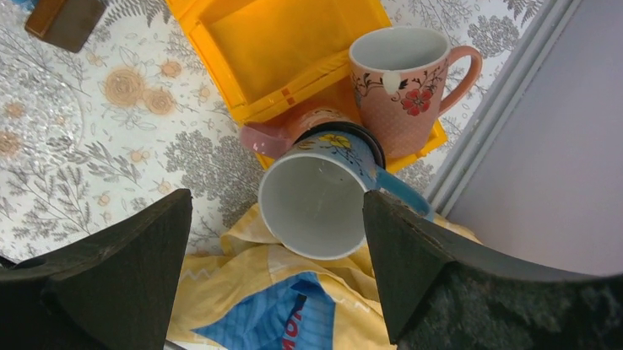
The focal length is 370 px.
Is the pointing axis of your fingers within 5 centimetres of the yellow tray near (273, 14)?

nope

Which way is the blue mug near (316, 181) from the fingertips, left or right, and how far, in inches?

right by 1.2 inches

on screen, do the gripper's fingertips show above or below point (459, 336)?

above

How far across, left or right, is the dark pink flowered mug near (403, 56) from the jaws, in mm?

right by 111 millimetres

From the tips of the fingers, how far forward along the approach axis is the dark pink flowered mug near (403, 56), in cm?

19.1 centimetres

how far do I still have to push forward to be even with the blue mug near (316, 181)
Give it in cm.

8.9 centimetres

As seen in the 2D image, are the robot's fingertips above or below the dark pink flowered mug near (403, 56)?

below

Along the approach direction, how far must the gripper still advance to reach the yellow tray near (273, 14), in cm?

30.1 centimetres

